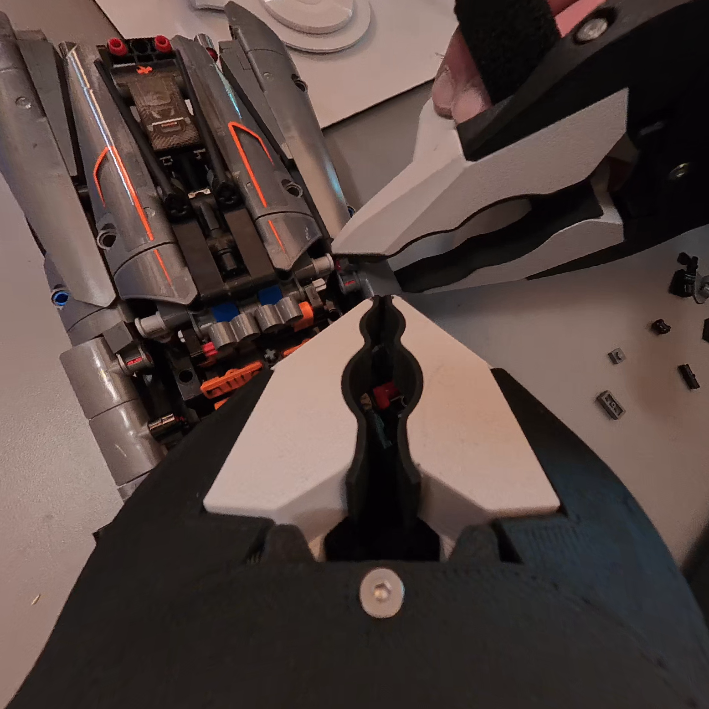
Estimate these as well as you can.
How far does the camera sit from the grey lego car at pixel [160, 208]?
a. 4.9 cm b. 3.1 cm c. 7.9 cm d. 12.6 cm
d
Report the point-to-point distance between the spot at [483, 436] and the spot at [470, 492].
1.4 cm
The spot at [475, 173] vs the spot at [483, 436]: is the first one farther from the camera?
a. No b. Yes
b
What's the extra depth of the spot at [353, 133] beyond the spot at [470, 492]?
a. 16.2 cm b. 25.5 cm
a
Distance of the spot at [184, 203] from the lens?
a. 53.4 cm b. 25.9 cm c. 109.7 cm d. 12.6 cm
d
